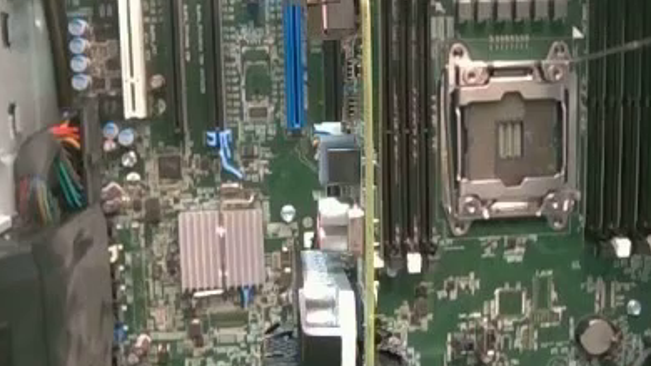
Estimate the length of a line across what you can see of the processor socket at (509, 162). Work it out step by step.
Real size ≈ 8.5 cm
Edge pixels: (508, 61), (510, 218)
Size in the image = √((510 - 508)² + (218 - 61)²) = 157 px
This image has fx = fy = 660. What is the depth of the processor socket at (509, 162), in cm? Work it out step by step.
Distance from the camera = focal length · real size / size in the image = 660 · 8.5 / 157 = 35.7 cm
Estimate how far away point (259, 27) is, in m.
0.34
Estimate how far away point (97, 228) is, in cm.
30.8
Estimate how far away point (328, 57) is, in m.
0.34
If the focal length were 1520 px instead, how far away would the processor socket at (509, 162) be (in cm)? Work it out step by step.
Distance from the camera = focal length · real size / size in the image = 1520 · 8.5 / 157 = 82.3 cm
